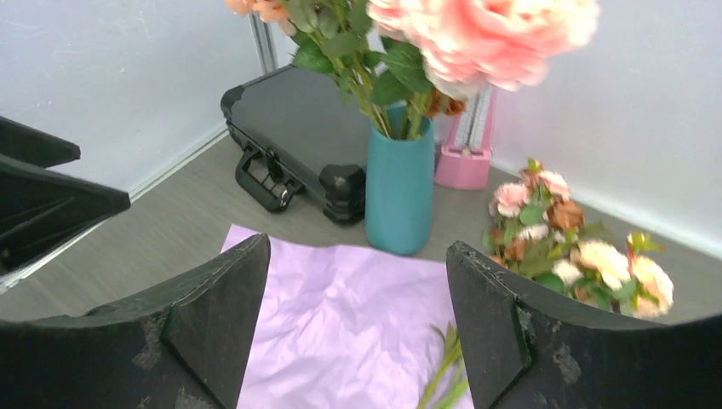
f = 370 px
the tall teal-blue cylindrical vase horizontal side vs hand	right
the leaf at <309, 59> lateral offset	left: 0.045 meters
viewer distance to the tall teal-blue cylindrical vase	0.425 meters
